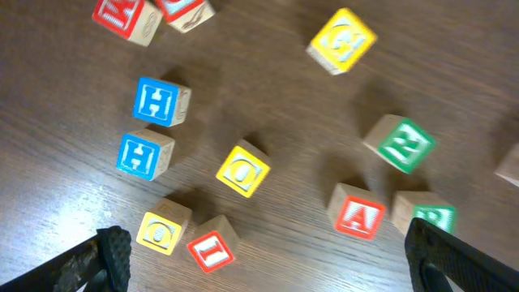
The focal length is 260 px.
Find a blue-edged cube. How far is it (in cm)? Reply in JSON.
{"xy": [163, 97], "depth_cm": 19.0}
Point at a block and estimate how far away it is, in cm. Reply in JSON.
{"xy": [147, 146], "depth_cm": 19.8}
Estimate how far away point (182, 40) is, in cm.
21.0
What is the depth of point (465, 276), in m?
0.065
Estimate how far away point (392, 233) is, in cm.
23.1
